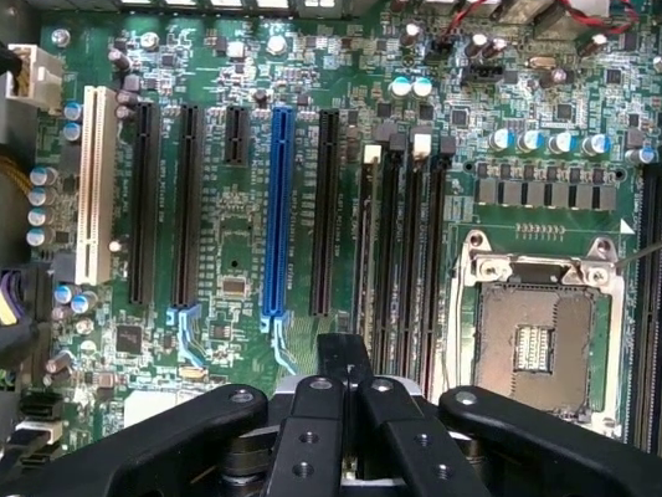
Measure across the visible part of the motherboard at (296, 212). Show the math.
Real size ≈ 27.2 cm
Edges: (29, 218), (640, 206)
Size in pixels = √((640 − 29)² + (218 − 206)²) = 611 px
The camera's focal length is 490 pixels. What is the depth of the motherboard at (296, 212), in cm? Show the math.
Distance = focal length × real size ÷ size in pixels = 490 × 27.2 ÷ 611 = 21.8 cm
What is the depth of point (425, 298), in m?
0.217
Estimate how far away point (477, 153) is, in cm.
21.8
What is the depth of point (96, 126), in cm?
21.0
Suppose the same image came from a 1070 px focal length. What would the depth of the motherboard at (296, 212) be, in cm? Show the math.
Distance = focal length × real size ÷ size in pixels = 1070 × 27.2 ÷ 611 = 47.6 cm
